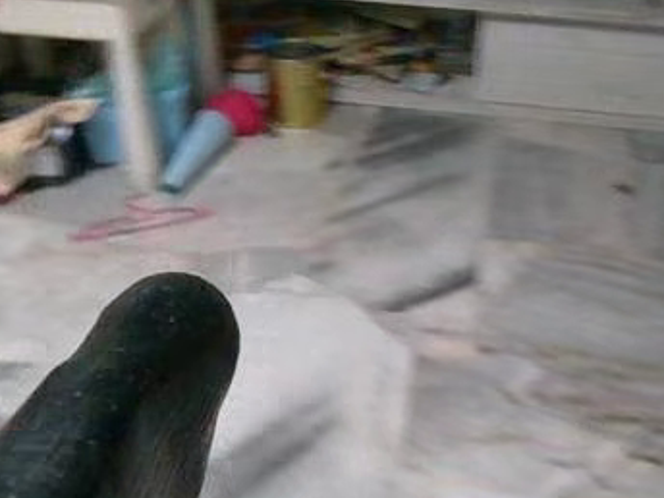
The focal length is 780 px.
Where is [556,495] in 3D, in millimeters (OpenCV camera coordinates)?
(299, 328, 1012)

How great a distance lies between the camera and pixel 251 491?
1030 mm

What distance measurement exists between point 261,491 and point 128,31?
0.890m

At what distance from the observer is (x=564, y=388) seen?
1176 millimetres

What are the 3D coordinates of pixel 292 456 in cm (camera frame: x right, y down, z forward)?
(-5.4, 28.4, 107.5)

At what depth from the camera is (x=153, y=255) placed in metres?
1.476

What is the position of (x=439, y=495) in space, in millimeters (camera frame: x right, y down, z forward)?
(140, 324, 1016)

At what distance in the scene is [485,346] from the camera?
1258 millimetres

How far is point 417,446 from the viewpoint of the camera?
108.7 centimetres

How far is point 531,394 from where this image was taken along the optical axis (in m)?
1.169

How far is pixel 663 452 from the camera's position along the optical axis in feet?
3.510

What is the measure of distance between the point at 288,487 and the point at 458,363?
13.71 inches

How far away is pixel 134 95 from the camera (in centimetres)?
154.9

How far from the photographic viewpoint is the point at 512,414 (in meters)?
1.135

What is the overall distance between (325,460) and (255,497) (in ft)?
0.348
